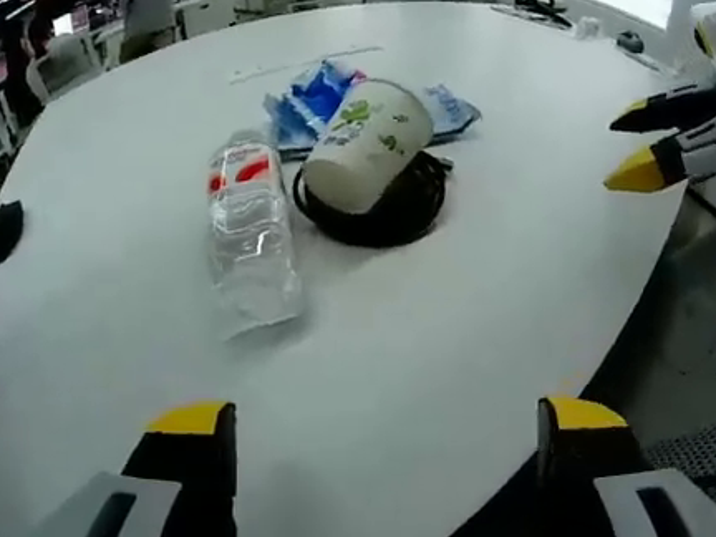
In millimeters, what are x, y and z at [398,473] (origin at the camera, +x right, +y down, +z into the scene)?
(17, 98, 146)

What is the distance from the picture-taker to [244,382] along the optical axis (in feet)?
0.586

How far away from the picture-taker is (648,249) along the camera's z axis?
22.9cm

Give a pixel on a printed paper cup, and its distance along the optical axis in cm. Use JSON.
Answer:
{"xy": [372, 146], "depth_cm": 20.7}

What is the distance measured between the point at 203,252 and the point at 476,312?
19.2 cm

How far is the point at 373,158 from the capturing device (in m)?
0.207

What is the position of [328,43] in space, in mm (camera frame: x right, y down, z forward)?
(-66, -440, 590)

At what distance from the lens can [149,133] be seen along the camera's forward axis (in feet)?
1.239

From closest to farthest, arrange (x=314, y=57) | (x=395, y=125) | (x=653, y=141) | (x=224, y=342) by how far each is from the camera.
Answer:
(x=224, y=342), (x=395, y=125), (x=653, y=141), (x=314, y=57)

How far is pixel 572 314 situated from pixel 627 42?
1.658 meters

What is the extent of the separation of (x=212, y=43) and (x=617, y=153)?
880 mm

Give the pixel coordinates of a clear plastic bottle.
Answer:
[251,227]

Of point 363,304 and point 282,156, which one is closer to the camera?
point 363,304

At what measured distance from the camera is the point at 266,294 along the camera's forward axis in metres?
0.191

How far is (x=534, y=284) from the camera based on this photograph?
214mm

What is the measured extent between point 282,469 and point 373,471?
4.4 centimetres

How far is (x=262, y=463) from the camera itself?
0.150m

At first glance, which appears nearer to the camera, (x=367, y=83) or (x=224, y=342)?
(x=224, y=342)

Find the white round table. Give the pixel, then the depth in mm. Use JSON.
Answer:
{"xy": [391, 352], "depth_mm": 189}

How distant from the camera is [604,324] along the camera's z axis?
0.189 m
